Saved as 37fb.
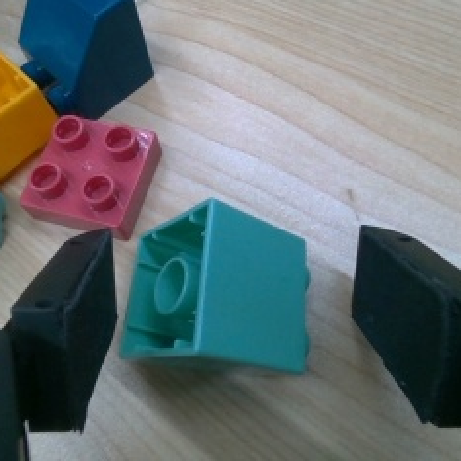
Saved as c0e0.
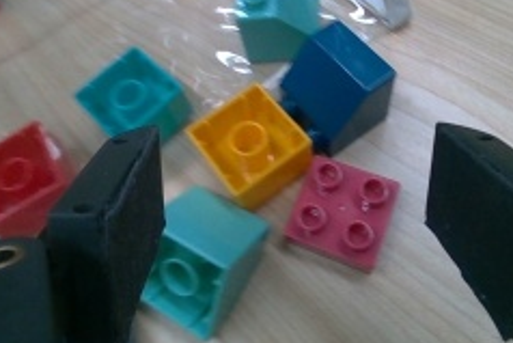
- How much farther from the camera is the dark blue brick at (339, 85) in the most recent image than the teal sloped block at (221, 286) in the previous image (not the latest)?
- 3.2 inches
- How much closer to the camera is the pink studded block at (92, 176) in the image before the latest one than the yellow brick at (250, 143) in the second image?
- 2.1 inches
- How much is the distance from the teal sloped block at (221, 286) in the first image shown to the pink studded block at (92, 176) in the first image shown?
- 2.0 inches
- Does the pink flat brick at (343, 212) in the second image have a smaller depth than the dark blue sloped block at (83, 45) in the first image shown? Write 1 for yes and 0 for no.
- 0
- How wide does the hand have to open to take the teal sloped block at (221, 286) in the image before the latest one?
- 1.5 inches
